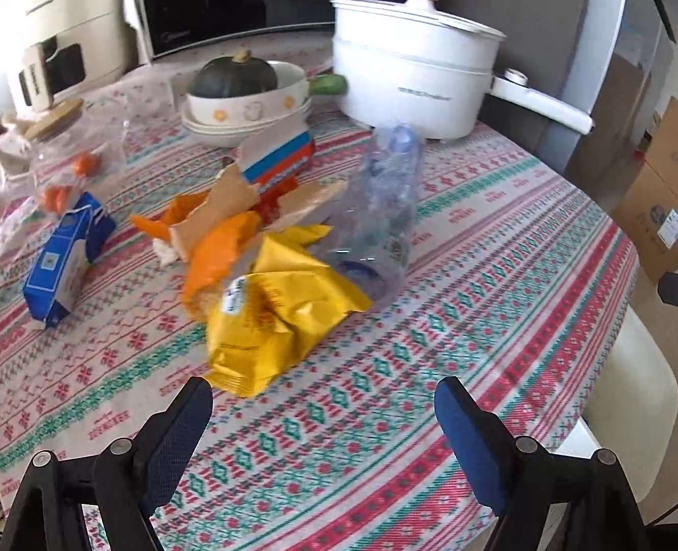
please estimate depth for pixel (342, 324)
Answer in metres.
0.217 metres
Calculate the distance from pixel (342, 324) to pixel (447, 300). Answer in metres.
0.083 metres
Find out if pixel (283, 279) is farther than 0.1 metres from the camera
Yes
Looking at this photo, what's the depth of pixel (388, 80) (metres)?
0.313 metres
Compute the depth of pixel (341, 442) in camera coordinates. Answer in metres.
0.168 metres
